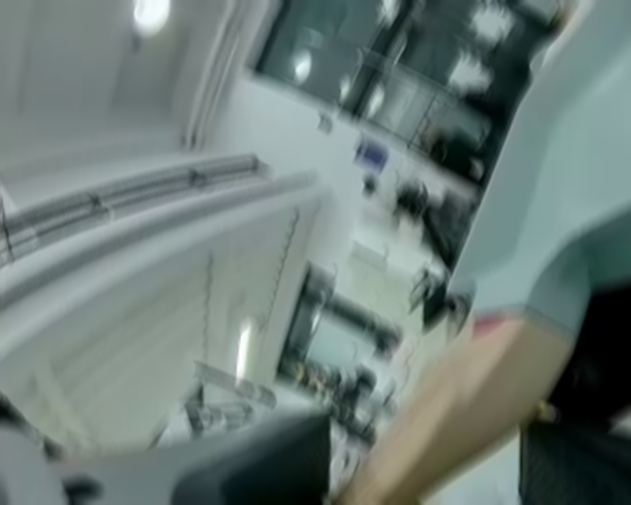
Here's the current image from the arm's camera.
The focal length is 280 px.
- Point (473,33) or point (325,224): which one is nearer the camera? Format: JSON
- {"answer": "point (473,33)"}
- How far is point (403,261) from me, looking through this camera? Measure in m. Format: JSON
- {"answer_m": 3.96}
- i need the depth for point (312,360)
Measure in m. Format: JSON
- {"answer_m": 5.96}
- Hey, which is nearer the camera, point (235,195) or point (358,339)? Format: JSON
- {"answer": "point (235,195)"}
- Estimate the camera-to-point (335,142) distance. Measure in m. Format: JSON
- {"answer_m": 4.28}
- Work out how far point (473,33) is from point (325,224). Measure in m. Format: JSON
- {"answer_m": 3.62}
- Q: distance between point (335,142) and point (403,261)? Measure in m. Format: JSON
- {"answer_m": 2.06}
